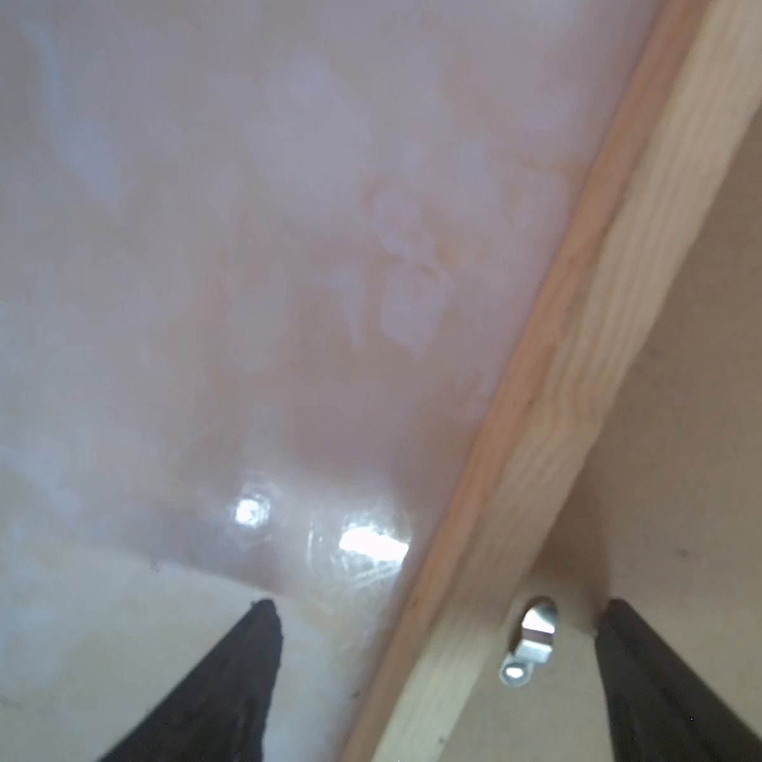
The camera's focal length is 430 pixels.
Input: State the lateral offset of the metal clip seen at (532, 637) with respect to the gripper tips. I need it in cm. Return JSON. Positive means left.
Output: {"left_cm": -2.5}
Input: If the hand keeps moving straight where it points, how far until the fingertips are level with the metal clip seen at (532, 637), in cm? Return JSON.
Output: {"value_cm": 0.6}
